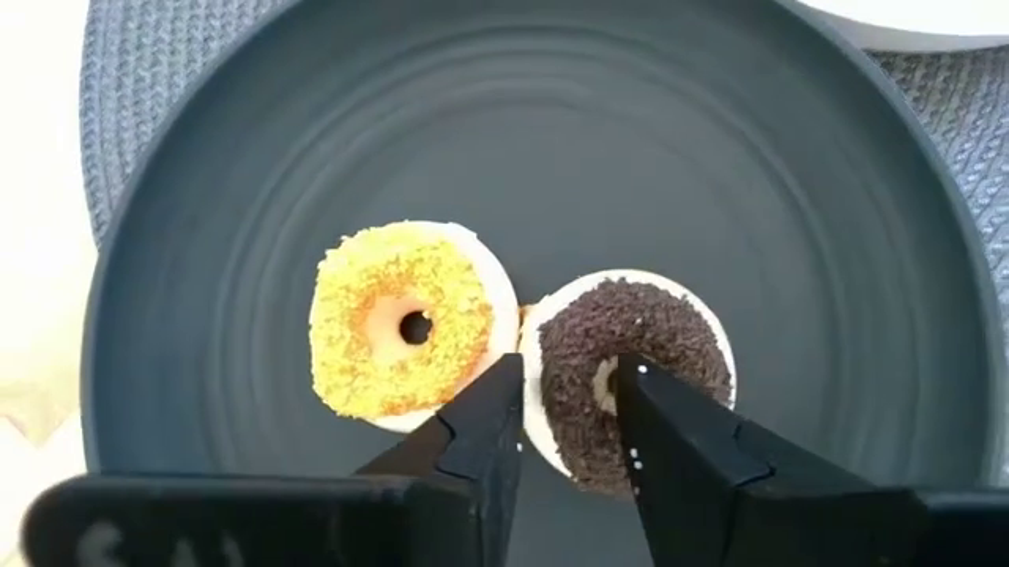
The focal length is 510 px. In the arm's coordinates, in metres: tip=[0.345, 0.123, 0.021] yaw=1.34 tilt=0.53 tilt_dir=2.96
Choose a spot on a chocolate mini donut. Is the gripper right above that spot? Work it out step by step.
Chocolate mini donut: pixel (631, 322)
Where the gripper would land: (556, 378)
Offset right in the image ≈ 0.015 m
Offset up in the image ≈ 0.011 m
Image right, in the arm's axes = (cos(yaw), sin(yaw)) = (cos(1.34), sin(1.34)) = (0.229, 0.973)
Image up, in the arm's axes = (-sin(yaw), cos(yaw)) = (-0.973, 0.229)
Move = offset right × image right + offset up × image up = 0.015 × (0.229, 0.973) + 0.011 × (-0.973, 0.229) = (-0.007, 0.017) m
Goal = tip + move = (0.345, 0.123) + (-0.007, 0.017) = (0.338, 0.140) m
Length of the move = √((-0.007)² + 0.017²) = 0.018 m
Lined up (within 0.02 m)? 0.018 < 0.02, so yes
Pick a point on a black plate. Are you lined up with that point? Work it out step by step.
Black plate: pixel (191, 237)
Where the gripper would land: (556, 378)
Offset right in the image ≈ -0.083 m
Offset up in the image ≈ 0.032 m
Image right, in the arm's axes = (cos(yaw), sin(yaw)) = (cos(1.34), sin(1.34)) = (0.229, 0.973)
Image up, in the arm's axes = (-sin(yaw), cos(yaw)) = (-0.973, 0.229)
Move = offset right × image right + offset up × image up = -0.083 × (0.229, 0.973) + 0.032 × (-0.973, 0.229) = (-0.050, -0.073) m
Goal = tip + move = (0.345, 0.123) + (-0.050, -0.073) = (0.295, 0.050) m
Length of the move = √((-0.050)² + (-0.073)²) = 0.088 m
Lined up (within 0.02 m)? 0.088 ≥ 0.02, so no
